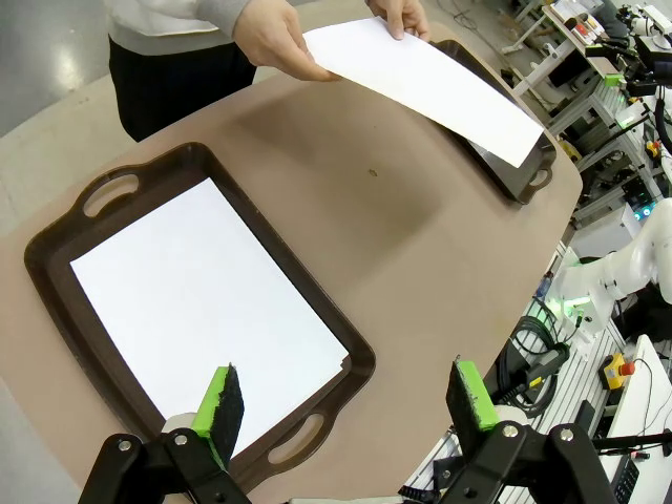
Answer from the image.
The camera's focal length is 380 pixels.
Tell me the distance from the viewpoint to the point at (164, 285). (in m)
0.422 m
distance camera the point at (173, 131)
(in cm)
48.9 cm
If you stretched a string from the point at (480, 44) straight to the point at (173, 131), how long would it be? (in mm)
3308 mm
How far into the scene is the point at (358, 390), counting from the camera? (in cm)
45.2 cm
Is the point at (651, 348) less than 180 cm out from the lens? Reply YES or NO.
YES
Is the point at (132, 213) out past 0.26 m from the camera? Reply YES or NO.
YES
